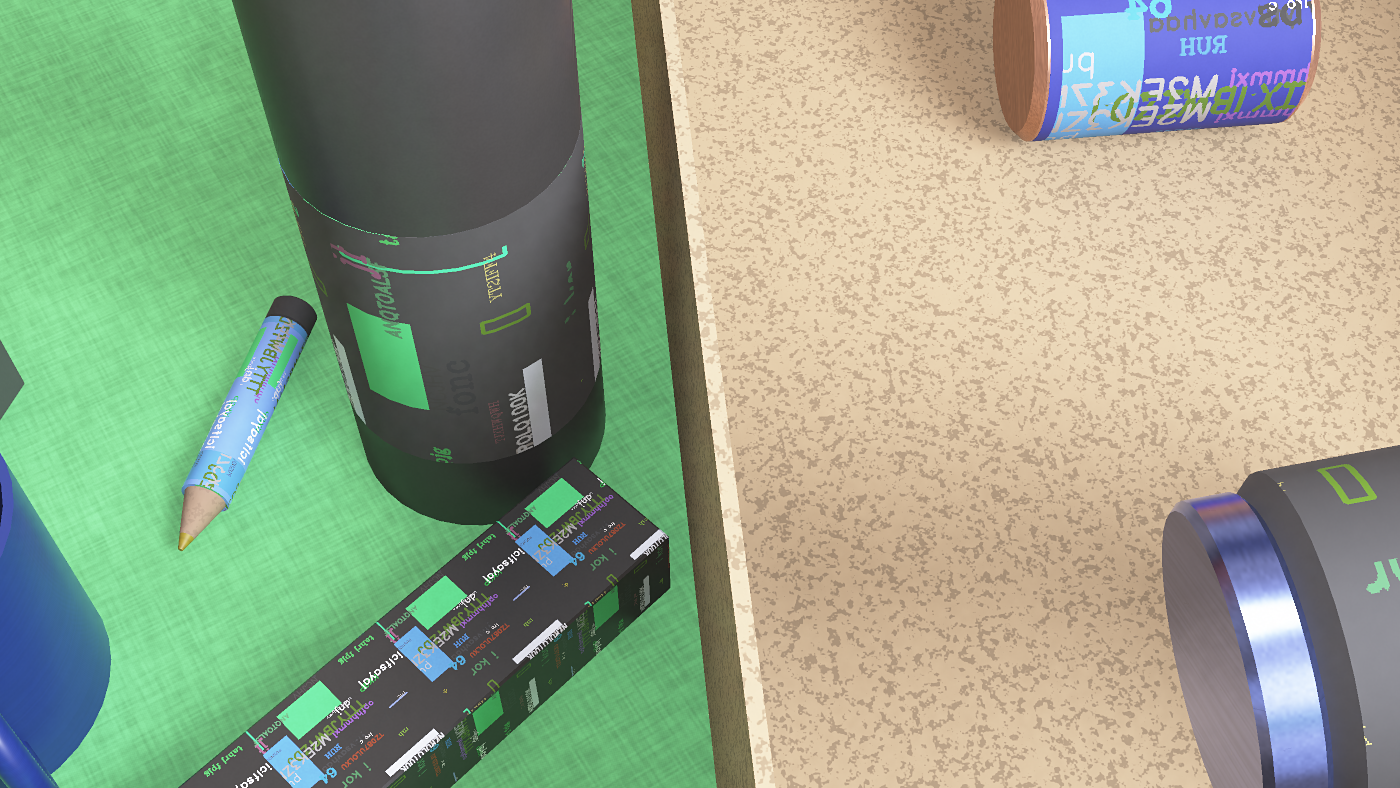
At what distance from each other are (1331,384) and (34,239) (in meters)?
0.50

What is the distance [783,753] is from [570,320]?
153mm

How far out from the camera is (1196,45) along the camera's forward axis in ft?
2.12

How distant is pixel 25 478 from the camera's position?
61.2 centimetres

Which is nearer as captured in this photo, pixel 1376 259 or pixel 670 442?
pixel 670 442

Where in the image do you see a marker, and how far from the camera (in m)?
(244, 415), 0.607 m

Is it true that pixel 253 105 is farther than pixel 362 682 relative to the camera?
Yes

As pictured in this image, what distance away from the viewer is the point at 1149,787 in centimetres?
54.2

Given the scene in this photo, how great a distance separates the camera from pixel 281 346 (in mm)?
625

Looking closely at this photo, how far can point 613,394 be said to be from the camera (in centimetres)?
63.2

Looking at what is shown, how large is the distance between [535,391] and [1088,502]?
0.20 metres

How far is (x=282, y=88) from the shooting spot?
0.44 metres

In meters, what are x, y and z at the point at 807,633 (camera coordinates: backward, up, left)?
(-0.573, -0.079, -0.036)

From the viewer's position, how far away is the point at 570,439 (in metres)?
0.59

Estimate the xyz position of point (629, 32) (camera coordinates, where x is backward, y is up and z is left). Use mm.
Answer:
(-740, 155, 30)

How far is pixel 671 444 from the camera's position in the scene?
2.033ft

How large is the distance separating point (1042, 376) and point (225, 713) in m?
0.31

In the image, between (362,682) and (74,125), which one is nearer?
(362,682)
